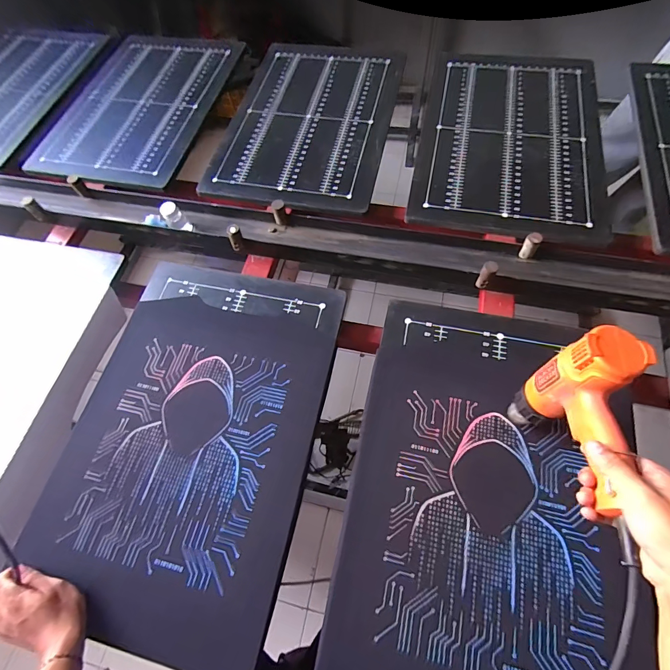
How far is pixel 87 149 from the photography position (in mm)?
945

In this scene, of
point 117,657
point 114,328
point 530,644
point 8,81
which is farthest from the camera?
point 117,657

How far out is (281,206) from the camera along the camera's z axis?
740 mm

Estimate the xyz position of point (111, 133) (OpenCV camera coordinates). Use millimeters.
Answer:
(-587, -529, 958)

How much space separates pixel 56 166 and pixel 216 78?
0.499 m

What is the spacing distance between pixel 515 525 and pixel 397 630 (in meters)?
0.214

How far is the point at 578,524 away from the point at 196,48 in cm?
149.2

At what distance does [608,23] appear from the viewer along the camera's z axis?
1.771m

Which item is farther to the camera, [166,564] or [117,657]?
[117,657]

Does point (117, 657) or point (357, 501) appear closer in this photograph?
point (357, 501)

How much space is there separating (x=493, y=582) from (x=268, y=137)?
102.0cm

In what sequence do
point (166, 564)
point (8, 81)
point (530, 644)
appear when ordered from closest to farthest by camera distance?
point (530, 644) < point (166, 564) < point (8, 81)

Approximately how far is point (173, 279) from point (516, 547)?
29.43 inches

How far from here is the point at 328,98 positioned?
3.222 feet

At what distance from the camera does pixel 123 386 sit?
654 millimetres

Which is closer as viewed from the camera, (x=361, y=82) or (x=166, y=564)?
(x=166, y=564)

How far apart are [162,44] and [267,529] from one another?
1396 mm

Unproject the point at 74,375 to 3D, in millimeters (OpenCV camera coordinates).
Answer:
(-512, 80, 716)

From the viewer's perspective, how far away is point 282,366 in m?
0.649

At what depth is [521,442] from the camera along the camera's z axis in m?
0.565

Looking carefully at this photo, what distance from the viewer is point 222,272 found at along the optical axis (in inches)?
30.68

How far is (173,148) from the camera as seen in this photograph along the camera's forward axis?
93.5 centimetres

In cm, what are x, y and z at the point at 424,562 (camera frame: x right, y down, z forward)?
(12.5, 31.6, 50.7)
